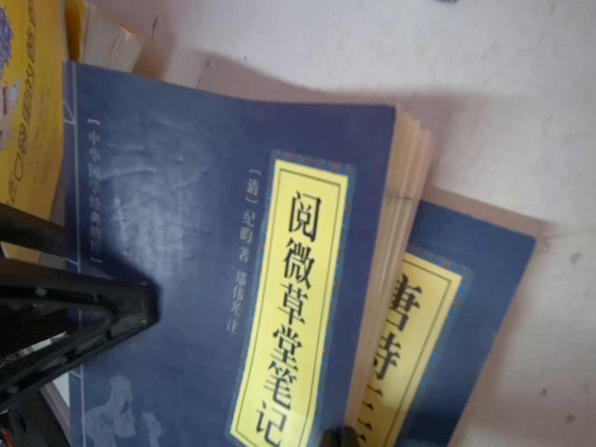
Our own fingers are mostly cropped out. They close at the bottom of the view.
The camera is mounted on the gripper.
The yellow label at (279,390) sits 0.11 m from the camera.
The yellow book at (7,119) sits 0.20 m from the camera.
The up/down move of the end effector in its own frame that lines it up with the yellow book at (7,119) is 0.07 m up.
The alignment correction needed for the yellow label at (279,390) in the gripper's frame is 0.02 m left and 0.01 m up.
